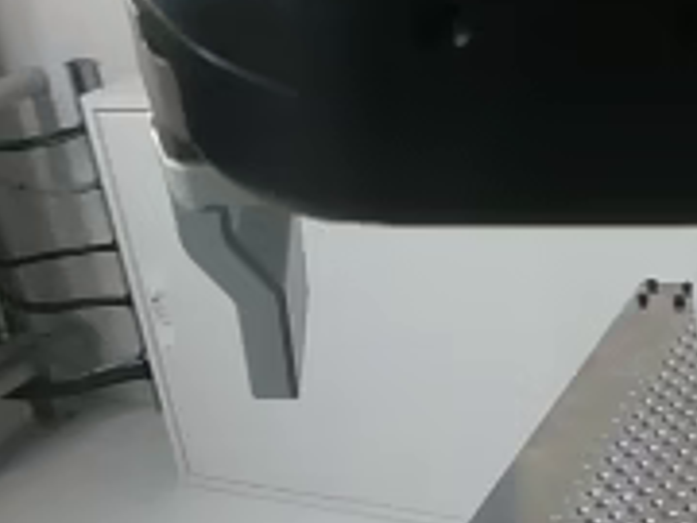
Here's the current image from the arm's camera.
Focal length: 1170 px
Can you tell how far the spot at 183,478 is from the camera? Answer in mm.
Roughly 2124 mm.
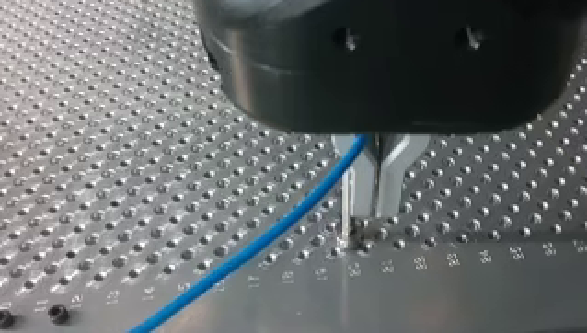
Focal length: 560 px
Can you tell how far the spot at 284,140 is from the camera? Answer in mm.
Roughly 422 mm.
